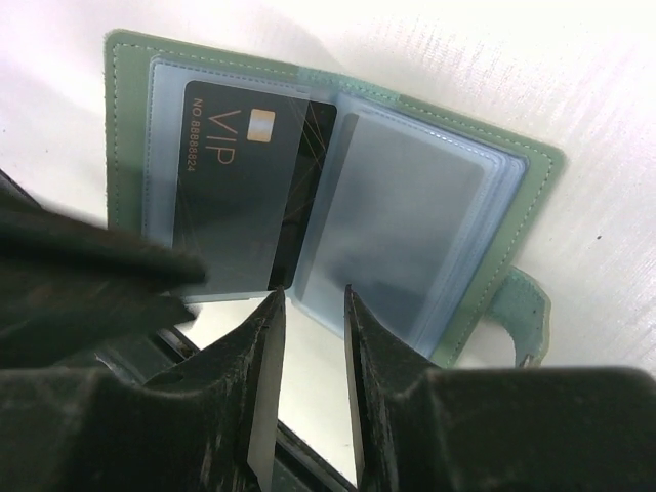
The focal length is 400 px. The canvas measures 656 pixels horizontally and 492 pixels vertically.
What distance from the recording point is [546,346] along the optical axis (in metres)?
0.125

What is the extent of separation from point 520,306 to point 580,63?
0.251ft

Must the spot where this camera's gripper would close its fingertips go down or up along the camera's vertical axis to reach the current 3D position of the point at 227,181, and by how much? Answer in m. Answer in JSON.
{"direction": "up", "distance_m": 0.043}

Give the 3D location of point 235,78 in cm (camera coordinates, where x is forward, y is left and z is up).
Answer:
(12.6, 3.0, 5.4)

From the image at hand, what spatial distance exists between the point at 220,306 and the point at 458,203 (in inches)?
6.08

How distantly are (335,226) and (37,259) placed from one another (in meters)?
0.098

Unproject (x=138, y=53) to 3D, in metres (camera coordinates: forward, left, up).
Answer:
(0.111, 0.054, 0.054)

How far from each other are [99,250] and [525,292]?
128 millimetres

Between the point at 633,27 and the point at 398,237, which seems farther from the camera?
the point at 398,237

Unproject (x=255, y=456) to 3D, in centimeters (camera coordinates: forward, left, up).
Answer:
(8.6, 1.6, -4.5)

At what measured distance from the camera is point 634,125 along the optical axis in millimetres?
111

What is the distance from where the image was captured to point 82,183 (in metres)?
0.273

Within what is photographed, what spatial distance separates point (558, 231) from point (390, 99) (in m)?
0.072

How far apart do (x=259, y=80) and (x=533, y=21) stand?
0.084 m

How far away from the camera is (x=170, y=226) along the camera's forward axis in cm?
14.0

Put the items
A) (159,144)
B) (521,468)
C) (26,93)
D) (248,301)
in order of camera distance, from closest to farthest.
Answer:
1. (521,468)
2. (159,144)
3. (248,301)
4. (26,93)

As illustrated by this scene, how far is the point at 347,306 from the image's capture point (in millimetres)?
128

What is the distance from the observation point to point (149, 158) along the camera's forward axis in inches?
4.97

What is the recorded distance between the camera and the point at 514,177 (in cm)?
12.4

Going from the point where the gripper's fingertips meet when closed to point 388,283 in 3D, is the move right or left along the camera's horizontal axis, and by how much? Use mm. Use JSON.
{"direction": "right", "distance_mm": 29}

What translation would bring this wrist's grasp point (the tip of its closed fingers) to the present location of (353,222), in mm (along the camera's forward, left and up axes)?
(6, -15, 29)

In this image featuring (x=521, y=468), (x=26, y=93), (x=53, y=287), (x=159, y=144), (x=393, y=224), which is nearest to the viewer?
(x=521, y=468)

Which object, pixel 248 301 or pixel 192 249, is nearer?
pixel 192 249

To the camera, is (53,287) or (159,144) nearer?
(53,287)

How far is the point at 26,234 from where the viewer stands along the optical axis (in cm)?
8.8

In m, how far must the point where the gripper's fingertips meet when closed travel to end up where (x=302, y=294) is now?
0.032

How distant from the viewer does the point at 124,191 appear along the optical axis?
0.419ft
